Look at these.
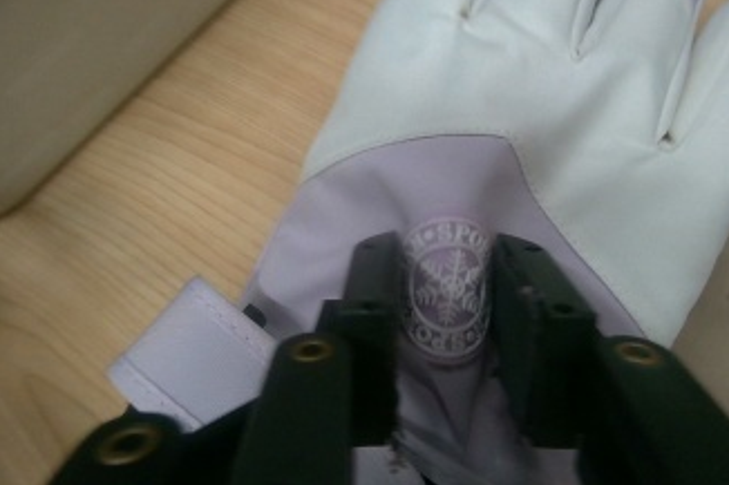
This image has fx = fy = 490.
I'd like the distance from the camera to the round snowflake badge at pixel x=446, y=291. 102 mm
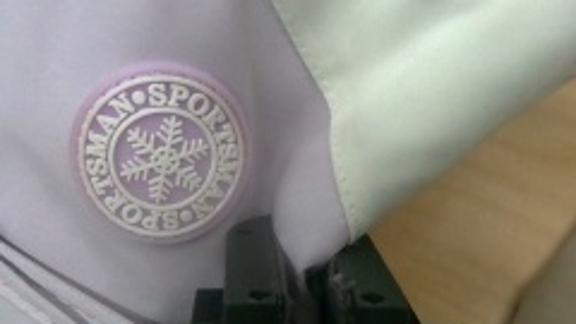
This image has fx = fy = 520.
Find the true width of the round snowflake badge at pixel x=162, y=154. 28 mm
